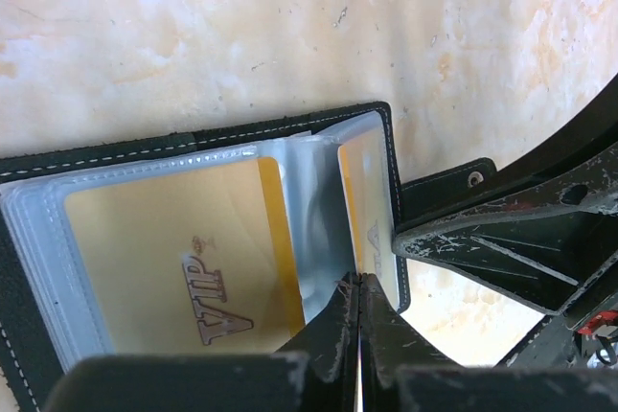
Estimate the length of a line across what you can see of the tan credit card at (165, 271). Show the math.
Physical span ~ 6.0 cm
Edges: (91, 285), (291, 250)
Span in the image = sqrt((291 - 91)**2 + (285 - 250)**2) = 203 px
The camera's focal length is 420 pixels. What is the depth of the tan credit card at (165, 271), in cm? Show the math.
Distance from the camera = focal length * physical span / span in the image = 420 * 6.0 / 203 = 12.4 cm
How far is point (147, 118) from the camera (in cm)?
12.1
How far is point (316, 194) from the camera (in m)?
0.142
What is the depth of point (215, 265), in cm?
13.2
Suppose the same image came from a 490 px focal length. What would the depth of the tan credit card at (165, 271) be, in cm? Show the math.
Distance from the camera = focal length * physical span / span in the image = 490 * 6.0 / 203 = 14.5 cm
